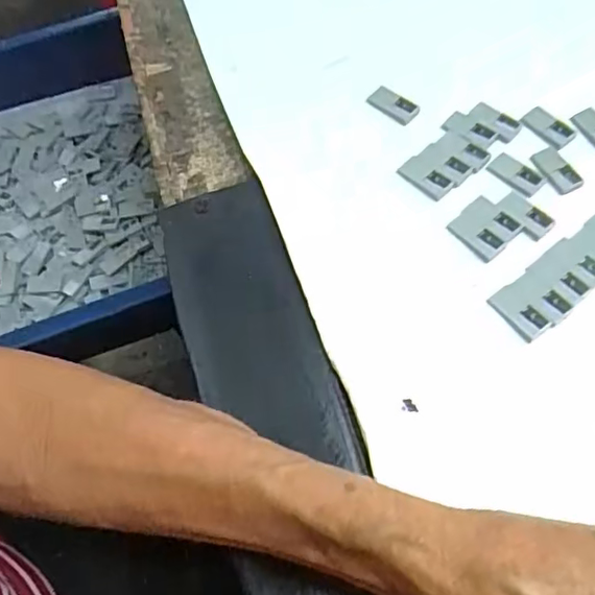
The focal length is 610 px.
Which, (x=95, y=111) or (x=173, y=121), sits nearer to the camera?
(x=173, y=121)

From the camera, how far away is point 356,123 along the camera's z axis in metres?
0.523

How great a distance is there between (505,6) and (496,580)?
43.8 cm

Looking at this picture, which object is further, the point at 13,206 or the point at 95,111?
the point at 95,111

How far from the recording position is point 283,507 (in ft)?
0.618

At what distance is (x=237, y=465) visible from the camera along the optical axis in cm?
20.0

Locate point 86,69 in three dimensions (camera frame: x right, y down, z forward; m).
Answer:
(-0.196, -0.212, 0.576)

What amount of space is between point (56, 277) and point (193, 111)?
0.674 feet

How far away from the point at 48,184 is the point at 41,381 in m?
0.348

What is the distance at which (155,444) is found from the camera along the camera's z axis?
21.0cm

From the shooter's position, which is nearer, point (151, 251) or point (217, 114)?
point (217, 114)

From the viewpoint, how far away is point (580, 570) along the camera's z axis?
0.515ft

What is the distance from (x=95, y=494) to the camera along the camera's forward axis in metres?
0.217

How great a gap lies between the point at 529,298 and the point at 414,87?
0.290 metres

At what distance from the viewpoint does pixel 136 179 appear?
1.719 feet

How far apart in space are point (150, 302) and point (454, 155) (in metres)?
0.222

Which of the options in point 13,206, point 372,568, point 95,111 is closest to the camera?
point 372,568

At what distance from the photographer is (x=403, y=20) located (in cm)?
44.7

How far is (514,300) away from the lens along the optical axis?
273 millimetres

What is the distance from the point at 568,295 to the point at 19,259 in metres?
0.414

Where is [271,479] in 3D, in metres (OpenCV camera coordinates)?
(-0.008, 0.057, 0.193)

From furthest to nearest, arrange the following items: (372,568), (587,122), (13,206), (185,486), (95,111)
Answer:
(95,111) → (13,206) → (587,122) → (185,486) → (372,568)

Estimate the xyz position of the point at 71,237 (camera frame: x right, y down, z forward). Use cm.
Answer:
(-18.3, -4.9, 50.4)
